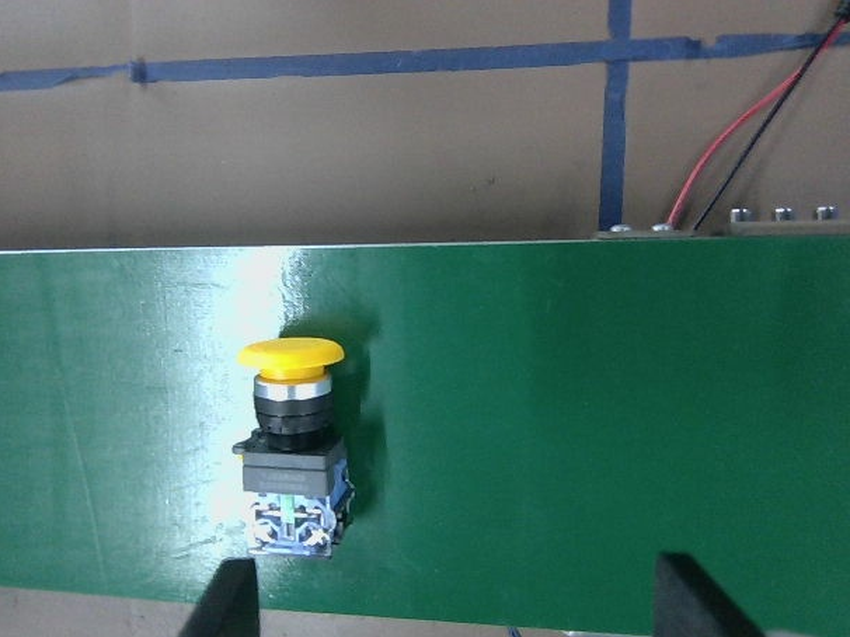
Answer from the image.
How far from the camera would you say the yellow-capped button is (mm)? 241
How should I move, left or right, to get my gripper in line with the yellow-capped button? left
